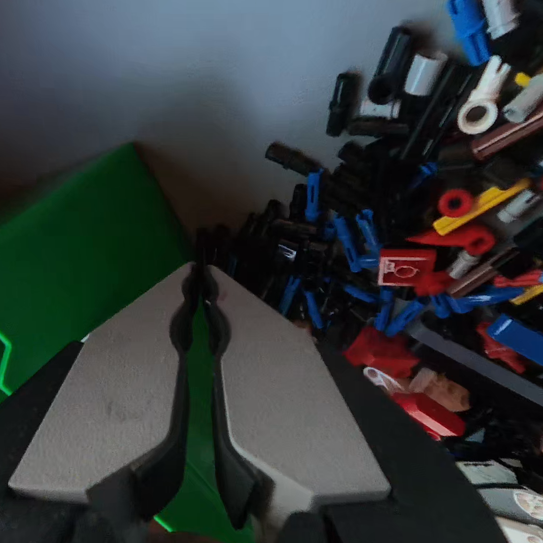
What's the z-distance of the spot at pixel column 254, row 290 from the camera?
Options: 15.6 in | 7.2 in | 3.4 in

7.2 in

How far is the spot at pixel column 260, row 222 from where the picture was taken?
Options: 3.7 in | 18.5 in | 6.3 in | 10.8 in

6.3 in

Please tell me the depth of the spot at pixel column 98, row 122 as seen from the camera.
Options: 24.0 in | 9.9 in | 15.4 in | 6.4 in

6.4 in

